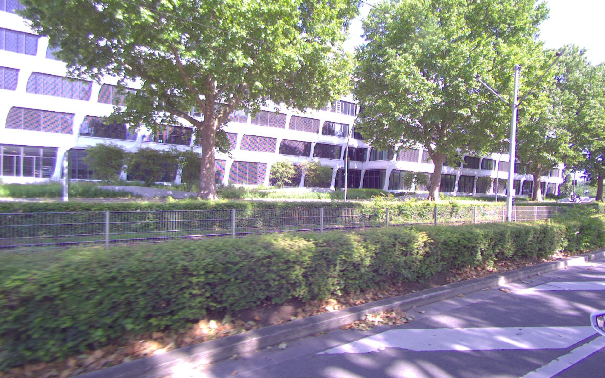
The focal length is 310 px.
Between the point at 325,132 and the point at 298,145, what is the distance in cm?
538

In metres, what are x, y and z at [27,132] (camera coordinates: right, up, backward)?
(-27.23, 5.58, -30.42)

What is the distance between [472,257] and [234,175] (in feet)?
125

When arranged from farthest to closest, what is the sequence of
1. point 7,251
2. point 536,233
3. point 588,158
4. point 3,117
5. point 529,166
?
point 588,158, point 529,166, point 3,117, point 536,233, point 7,251

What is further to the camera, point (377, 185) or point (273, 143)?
point (377, 185)

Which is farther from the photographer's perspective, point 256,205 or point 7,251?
point 256,205

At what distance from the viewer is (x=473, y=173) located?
2342 inches

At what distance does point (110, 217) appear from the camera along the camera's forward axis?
28.7 feet

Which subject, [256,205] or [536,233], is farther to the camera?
[256,205]

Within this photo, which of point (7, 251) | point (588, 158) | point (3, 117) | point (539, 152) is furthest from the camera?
point (588, 158)

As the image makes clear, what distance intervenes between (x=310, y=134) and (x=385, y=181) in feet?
44.2

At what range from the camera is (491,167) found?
6331cm

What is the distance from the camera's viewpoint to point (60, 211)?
8.09 metres

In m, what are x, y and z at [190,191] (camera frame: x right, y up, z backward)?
(-9.32, 0.00, -25.19)

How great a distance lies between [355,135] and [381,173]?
7.91 meters

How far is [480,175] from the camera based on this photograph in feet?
175

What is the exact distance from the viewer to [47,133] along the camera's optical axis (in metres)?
31.2

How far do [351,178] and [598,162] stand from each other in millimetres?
51569

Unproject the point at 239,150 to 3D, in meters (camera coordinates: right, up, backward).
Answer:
(-8.74, 5.29, -41.53)

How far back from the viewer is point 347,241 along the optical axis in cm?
398

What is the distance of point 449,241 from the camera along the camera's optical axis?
530 cm

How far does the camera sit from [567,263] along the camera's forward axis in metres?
6.88

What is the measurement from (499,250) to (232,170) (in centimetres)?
3788
